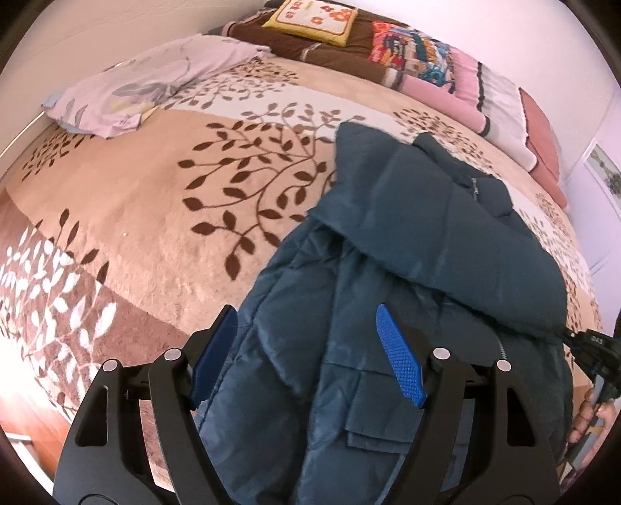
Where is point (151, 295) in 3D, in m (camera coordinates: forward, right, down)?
(0.176, -0.137, 0.041)

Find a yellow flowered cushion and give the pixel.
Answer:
[311,19]

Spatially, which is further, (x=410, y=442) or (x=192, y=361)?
(x=410, y=442)

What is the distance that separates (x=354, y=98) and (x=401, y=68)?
0.407 m

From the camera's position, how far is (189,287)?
7.40 inches

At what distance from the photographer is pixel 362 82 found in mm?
625

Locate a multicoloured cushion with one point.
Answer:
(411,46)

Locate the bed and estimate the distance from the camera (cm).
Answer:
(155, 217), 21.8 cm

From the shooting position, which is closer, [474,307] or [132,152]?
[474,307]

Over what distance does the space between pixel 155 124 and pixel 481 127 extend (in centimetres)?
103.2

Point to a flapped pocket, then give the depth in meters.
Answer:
(380, 411), 0.124 meters

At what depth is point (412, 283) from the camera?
19.4cm

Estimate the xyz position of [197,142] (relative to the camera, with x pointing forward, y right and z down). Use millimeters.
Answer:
(296, -160, -156)

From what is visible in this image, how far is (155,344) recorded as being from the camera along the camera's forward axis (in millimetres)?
155

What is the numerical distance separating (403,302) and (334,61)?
2.783 ft

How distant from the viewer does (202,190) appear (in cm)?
24.9

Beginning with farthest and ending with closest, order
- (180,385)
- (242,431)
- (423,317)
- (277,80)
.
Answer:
(277,80) → (423,317) → (242,431) → (180,385)

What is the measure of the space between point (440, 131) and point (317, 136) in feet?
1.414

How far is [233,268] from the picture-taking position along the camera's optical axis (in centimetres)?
20.6

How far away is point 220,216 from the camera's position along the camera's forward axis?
23.4cm

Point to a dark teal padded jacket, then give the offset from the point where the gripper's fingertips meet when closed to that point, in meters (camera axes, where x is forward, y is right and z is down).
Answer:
[408,295], offset (0.055, 0.085, 0.004)

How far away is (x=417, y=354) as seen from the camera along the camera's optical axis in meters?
0.072

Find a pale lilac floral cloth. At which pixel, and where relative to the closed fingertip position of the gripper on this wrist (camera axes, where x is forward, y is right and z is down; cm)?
(147,85), offset (18.5, -32.9, -37.3)
